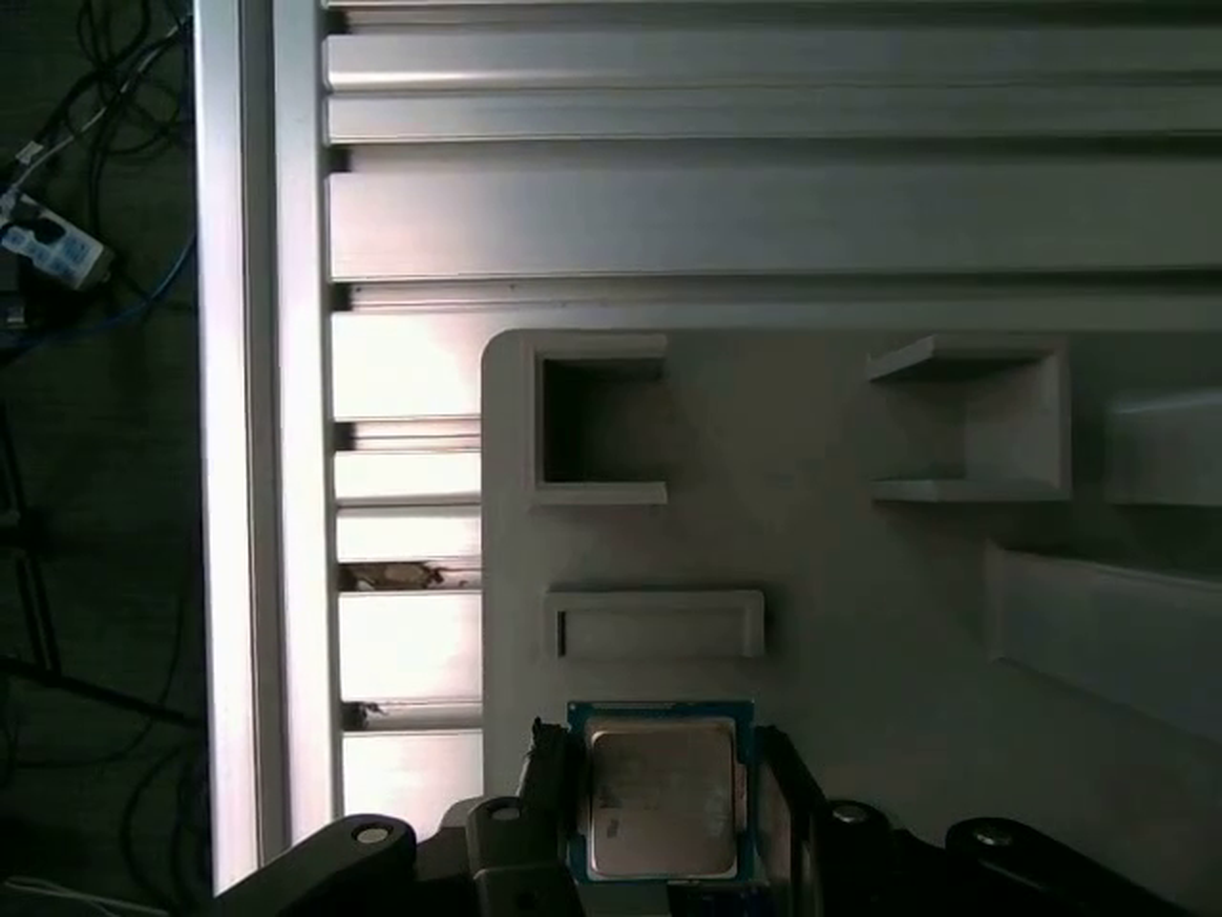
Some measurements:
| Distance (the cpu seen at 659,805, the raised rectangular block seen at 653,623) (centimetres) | 6 |
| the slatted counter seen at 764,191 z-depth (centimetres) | 22 |
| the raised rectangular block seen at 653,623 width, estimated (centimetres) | 2 |
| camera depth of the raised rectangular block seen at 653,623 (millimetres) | 199 |
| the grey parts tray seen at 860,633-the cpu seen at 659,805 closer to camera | cpu |
